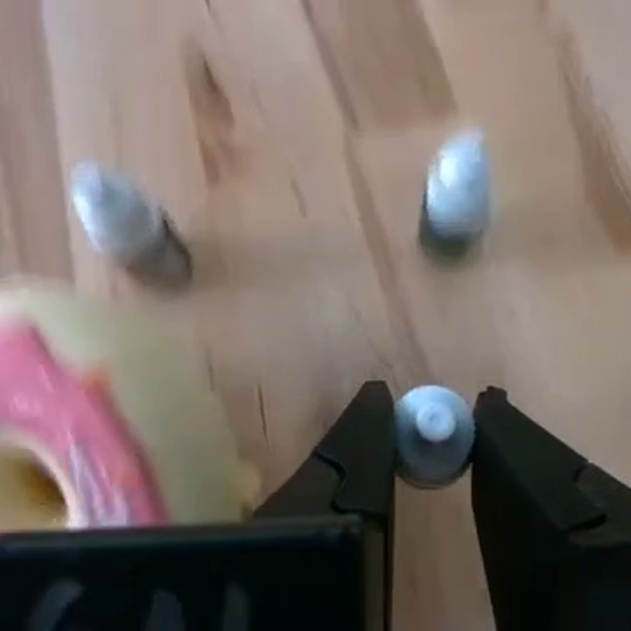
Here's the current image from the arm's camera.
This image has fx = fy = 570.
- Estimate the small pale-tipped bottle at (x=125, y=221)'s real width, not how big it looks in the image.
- 1.8 cm
